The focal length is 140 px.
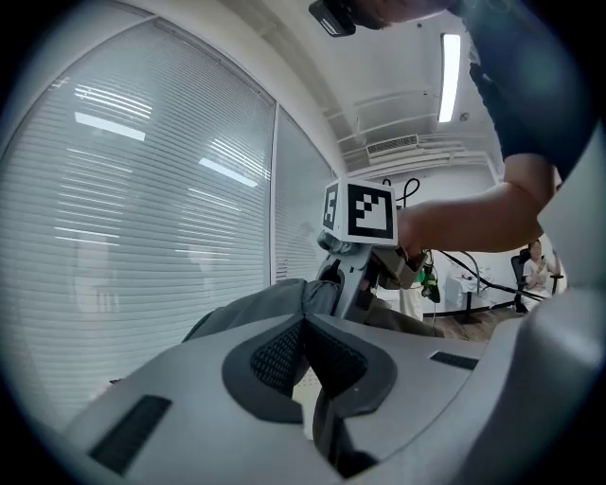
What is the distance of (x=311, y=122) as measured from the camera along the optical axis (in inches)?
51.65

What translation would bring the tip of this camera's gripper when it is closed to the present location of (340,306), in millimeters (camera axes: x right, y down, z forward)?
(33, 13, 31)

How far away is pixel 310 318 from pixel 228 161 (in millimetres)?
634

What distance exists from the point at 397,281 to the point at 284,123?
3.930ft

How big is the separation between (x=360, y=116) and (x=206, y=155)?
243.7 centimetres

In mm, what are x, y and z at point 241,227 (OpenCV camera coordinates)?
(-238, -63, 537)

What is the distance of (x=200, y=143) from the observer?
390 mm

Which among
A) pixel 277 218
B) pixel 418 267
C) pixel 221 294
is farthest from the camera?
pixel 277 218

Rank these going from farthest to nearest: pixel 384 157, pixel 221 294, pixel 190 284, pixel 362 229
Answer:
pixel 384 157
pixel 221 294
pixel 190 284
pixel 362 229

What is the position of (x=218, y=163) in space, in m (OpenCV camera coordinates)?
(-0.319, -0.307, 0.456)

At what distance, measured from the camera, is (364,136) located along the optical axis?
2.071m

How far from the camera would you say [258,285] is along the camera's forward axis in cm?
57.4

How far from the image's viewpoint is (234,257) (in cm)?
49.7

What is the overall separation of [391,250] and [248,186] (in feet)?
1.985

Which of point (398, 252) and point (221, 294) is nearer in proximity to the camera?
point (398, 252)

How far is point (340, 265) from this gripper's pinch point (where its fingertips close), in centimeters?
7.4

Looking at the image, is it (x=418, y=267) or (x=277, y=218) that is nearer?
(x=418, y=267)

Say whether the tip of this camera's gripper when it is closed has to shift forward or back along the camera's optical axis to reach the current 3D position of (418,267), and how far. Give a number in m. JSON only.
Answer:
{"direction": "forward", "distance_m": 0.043}

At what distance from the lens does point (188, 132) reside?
34.7 centimetres

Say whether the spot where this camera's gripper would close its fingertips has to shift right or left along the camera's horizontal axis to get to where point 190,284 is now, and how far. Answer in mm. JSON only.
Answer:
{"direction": "left", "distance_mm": 345}

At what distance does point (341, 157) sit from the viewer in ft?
7.257

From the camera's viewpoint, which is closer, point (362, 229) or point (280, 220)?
point (362, 229)

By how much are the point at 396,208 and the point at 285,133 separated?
1068 millimetres

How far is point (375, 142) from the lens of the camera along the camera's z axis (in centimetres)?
215.1

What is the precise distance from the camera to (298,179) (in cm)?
93.5

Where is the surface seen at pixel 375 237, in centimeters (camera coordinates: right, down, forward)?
(6.9, -0.6, 12.5)

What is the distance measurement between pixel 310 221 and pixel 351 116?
2.068m
